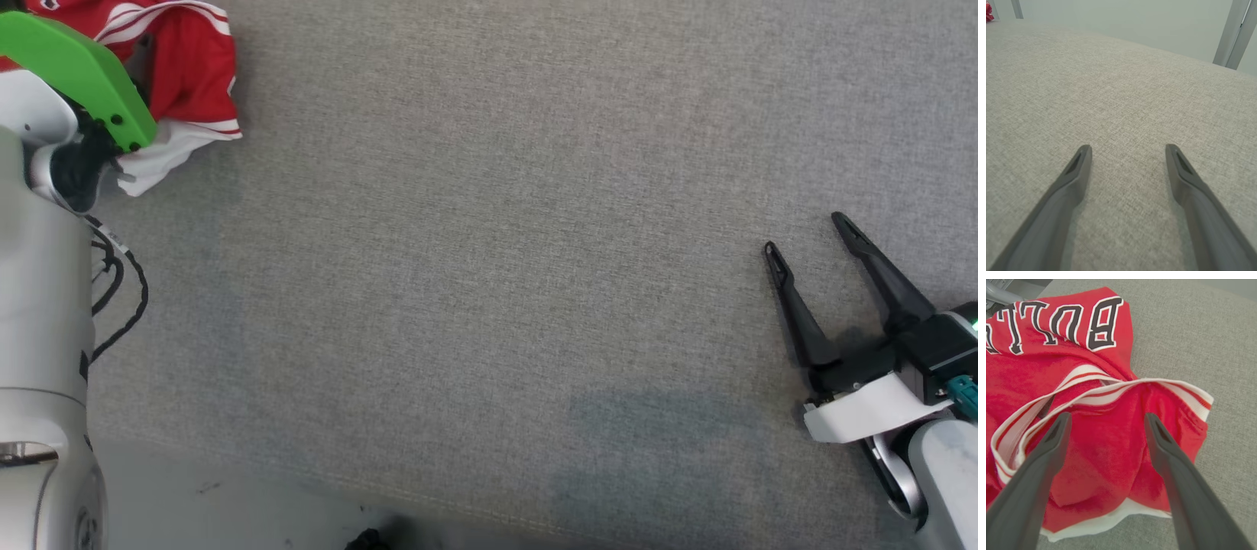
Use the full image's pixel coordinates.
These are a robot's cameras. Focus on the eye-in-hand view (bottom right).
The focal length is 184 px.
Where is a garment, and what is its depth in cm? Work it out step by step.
Position in the image: (1030, 372)
Edges: (1038, 298), (1077, 535)
Size in the image = sqrt((1077 - 1038)^2 + (535 - 298)^2) = 240 px
True size ≈ 20.3 cm
Depth = focal length * true size / size in the image = 184 * 20.3 / 240 = 15.6 cm
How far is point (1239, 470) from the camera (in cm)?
15.1
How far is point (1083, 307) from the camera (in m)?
0.170
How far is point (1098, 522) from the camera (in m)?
0.126
